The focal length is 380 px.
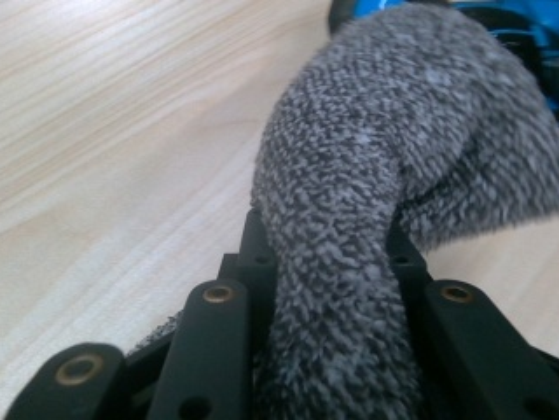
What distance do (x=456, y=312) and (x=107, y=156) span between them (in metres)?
0.139

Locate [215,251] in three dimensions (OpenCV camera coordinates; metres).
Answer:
(-0.025, 0.016, 0.146)

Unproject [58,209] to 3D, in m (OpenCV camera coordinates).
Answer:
(-0.084, 0.000, 0.143)

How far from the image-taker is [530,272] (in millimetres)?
162

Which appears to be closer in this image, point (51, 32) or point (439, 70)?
point (439, 70)

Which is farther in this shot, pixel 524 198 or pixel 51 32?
pixel 51 32

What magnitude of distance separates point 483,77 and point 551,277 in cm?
12.4

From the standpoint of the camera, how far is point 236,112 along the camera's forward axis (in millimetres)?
168

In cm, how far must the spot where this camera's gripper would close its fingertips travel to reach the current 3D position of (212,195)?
5.5

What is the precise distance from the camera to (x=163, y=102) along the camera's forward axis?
16.4cm

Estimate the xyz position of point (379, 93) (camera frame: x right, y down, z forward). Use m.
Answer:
(0.022, -0.025, 0.082)

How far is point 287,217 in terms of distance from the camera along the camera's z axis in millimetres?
76

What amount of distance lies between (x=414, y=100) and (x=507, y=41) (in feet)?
0.378

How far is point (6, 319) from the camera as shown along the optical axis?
128mm

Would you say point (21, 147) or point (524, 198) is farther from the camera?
point (21, 147)

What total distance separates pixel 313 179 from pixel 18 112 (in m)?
0.142

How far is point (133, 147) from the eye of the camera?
0.510ft

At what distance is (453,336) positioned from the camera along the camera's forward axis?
0.057 metres

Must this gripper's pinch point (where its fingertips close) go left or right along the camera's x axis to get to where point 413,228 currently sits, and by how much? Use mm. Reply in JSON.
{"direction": "right", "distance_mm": 25}

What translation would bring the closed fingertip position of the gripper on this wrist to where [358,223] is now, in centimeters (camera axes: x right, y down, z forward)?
(0.6, -0.5, -4.2)

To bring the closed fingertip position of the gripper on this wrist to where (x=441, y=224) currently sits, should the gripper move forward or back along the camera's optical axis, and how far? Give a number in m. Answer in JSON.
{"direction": "back", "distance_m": 0.021}

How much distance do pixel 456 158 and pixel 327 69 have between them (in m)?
0.035

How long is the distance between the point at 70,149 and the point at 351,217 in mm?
129

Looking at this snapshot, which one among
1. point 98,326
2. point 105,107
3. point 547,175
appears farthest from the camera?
point 105,107

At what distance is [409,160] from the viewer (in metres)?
0.080

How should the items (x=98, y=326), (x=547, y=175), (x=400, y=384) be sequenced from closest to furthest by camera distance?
(x=400, y=384) → (x=547, y=175) → (x=98, y=326)

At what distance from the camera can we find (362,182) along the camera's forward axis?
0.075 m
